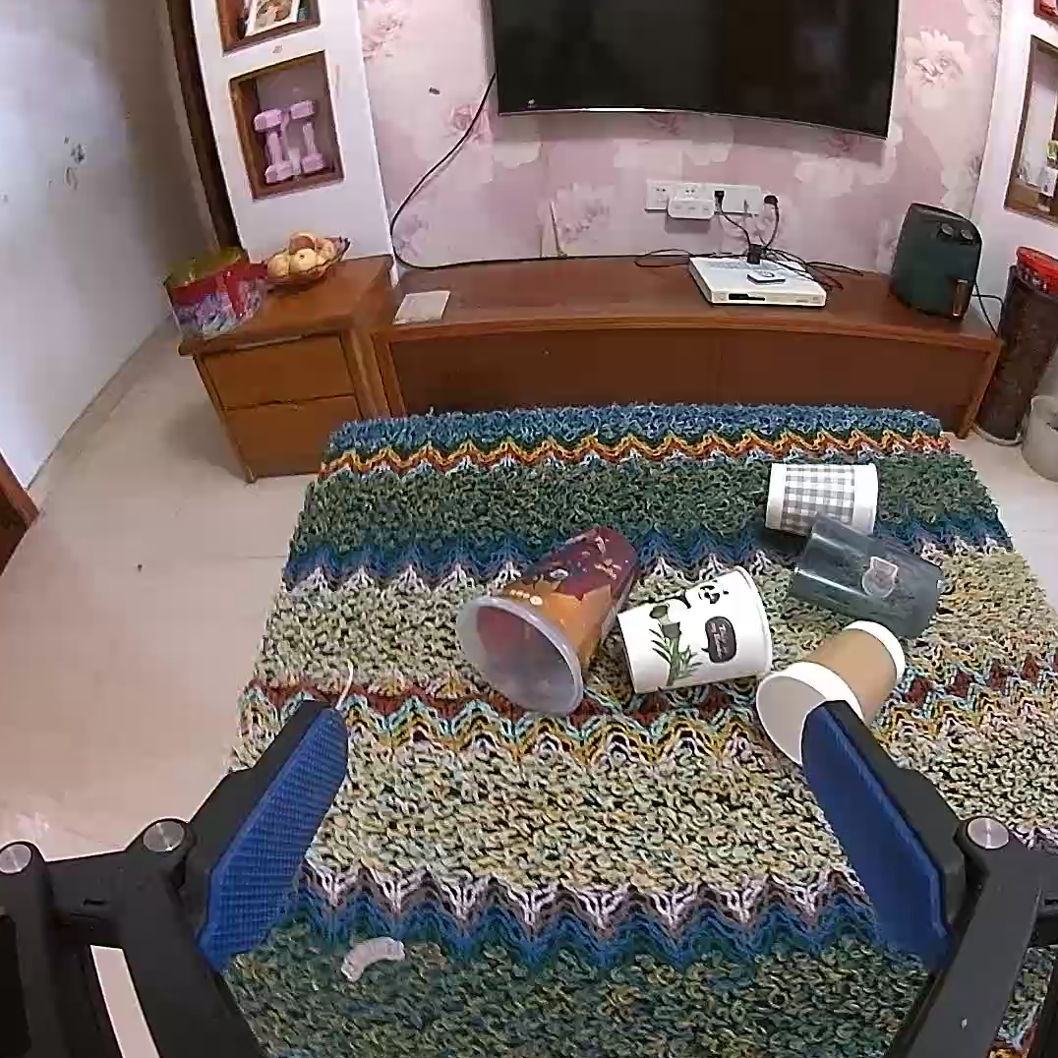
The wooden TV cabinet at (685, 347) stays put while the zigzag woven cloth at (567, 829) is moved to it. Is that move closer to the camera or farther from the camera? farther
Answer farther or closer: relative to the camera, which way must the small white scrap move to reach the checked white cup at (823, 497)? farther
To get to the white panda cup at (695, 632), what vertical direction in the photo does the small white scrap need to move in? up
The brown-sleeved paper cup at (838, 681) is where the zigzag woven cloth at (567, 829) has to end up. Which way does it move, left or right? right
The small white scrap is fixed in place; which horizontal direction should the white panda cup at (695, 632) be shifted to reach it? left
